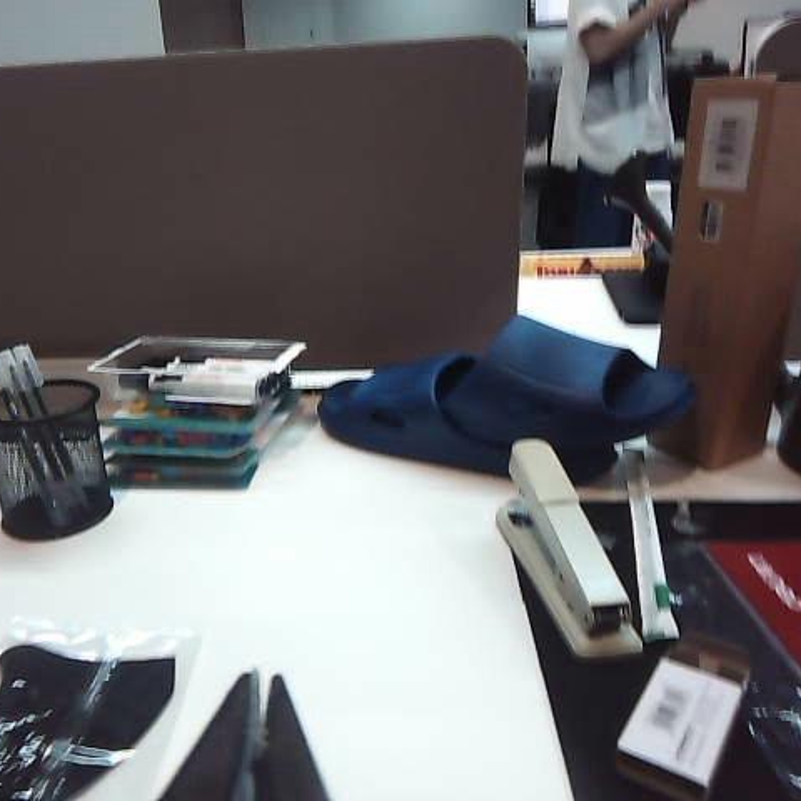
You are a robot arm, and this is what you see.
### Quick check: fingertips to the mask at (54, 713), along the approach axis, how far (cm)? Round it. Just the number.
19

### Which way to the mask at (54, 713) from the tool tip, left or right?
left

